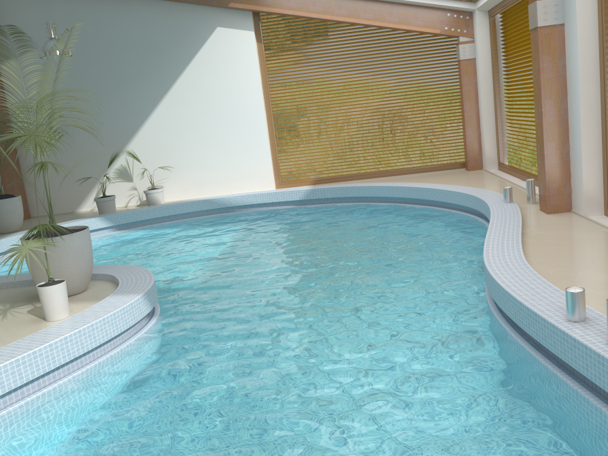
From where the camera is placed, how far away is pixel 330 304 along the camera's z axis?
18.8ft

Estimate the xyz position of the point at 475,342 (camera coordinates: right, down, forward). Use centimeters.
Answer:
(127, 85, 444)

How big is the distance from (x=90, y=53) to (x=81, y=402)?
9.97m

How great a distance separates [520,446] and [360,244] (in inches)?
198

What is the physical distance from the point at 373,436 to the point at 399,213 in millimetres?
6789

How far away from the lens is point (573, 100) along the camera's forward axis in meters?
6.77

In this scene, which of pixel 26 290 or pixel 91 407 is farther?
pixel 26 290

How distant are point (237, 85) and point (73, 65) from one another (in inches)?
136

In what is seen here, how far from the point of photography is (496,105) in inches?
448

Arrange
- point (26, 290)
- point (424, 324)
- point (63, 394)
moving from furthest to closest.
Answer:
point (26, 290) > point (424, 324) > point (63, 394)

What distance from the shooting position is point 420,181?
11493mm

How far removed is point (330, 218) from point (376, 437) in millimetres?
7032

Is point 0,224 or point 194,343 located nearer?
point 194,343

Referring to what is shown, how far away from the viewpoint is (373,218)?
972 centimetres

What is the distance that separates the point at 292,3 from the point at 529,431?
33.5 ft

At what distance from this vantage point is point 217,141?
500 inches

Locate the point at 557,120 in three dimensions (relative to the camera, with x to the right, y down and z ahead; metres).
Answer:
(2.98, -1.26, 7.01)

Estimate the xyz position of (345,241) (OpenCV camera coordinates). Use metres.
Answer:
(0.57, 0.19, 8.31)

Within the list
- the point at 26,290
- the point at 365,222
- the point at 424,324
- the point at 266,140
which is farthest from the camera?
the point at 266,140

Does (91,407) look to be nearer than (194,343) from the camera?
Yes

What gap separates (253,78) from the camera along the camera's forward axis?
12389mm

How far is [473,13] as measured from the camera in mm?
11477

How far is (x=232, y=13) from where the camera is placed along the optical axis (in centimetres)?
1216
